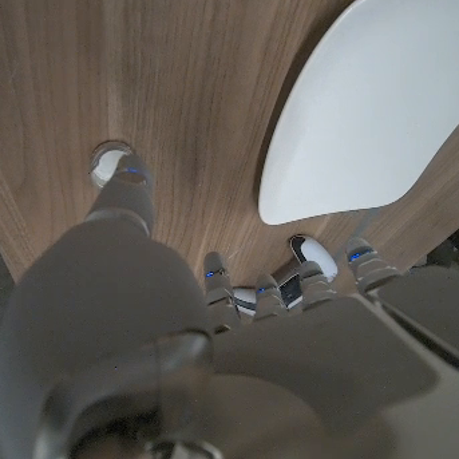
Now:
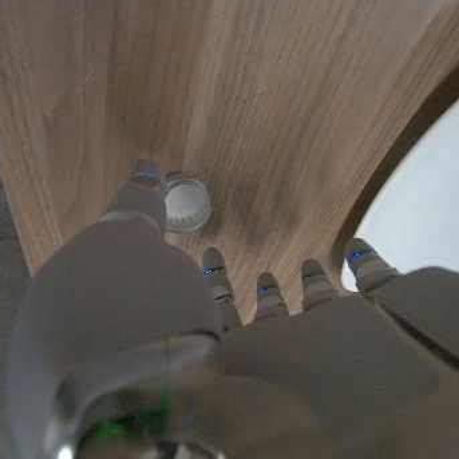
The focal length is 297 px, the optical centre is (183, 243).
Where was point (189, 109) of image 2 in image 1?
[104, 88]
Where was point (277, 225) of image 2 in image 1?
[201, 177]
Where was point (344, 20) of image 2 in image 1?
[210, 7]
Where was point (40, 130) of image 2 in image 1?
out of view
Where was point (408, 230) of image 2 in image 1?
[306, 168]
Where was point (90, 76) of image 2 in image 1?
[16, 71]
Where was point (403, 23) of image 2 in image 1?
[257, 5]
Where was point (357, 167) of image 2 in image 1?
[254, 121]
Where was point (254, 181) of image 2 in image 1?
[172, 141]
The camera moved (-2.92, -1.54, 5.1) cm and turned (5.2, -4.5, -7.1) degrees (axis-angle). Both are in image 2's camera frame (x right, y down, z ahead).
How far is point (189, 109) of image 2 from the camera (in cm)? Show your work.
In image 1: (104, 88)
Lens distortion: small, but non-square pixels can throw off triangulation
Depth by eye ≈ 16.1 cm
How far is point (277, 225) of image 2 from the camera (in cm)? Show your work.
In image 1: (201, 177)
Lens distortion: small, but non-square pixels can throw off triangulation
Depth by eye ≈ 23.4 cm
